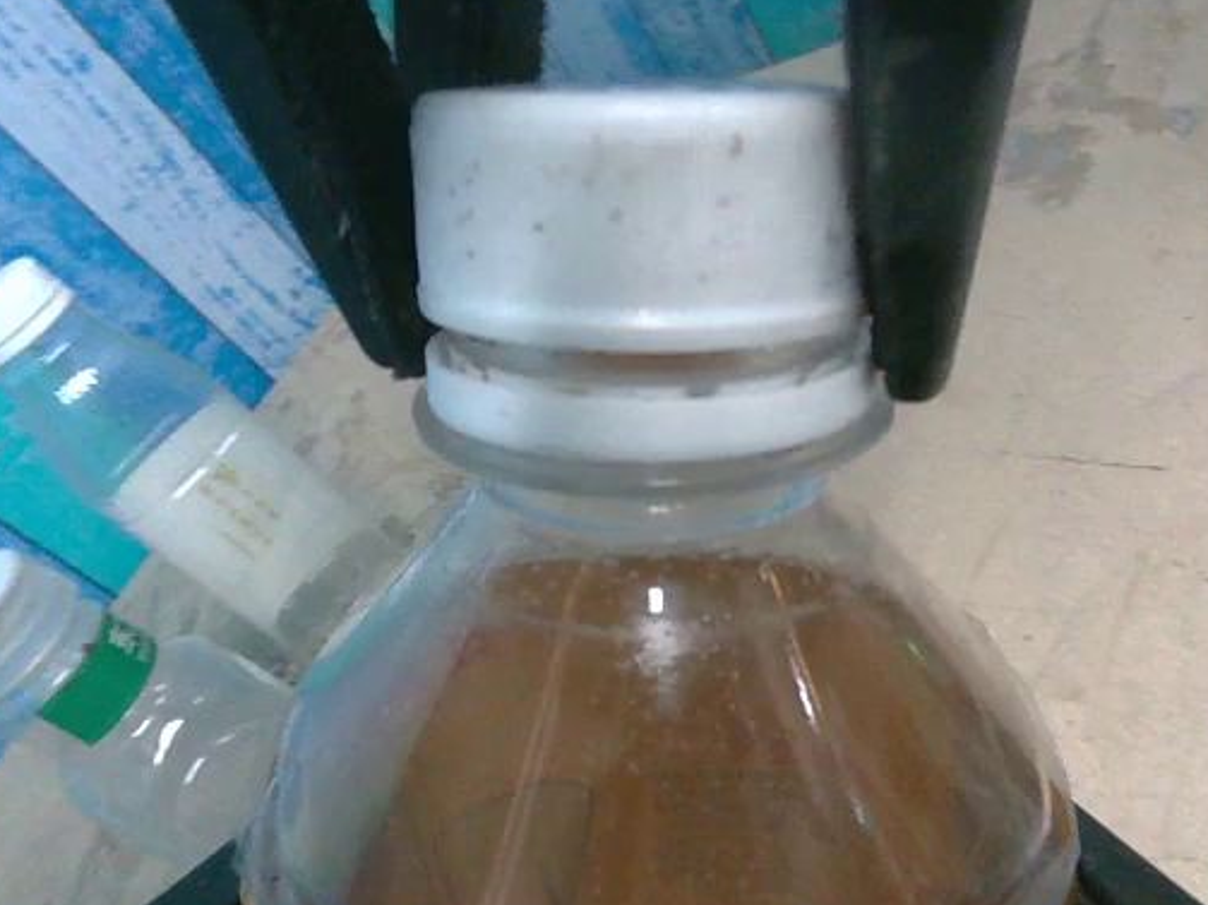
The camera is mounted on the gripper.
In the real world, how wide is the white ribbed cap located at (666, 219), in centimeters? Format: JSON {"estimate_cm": 1.5}
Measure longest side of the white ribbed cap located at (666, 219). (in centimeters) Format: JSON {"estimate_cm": 2.7}
